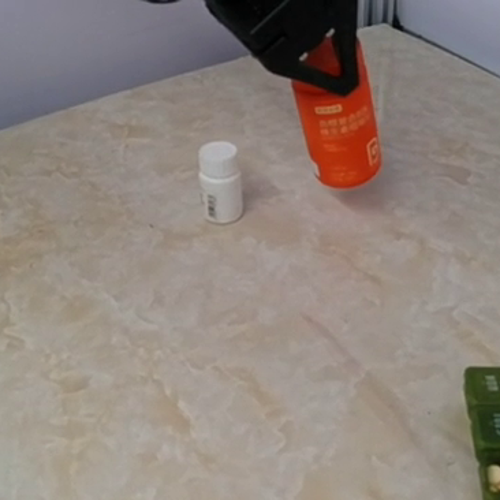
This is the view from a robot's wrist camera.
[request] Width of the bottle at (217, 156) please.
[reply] 3.0 cm
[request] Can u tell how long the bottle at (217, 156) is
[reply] 6.3 cm
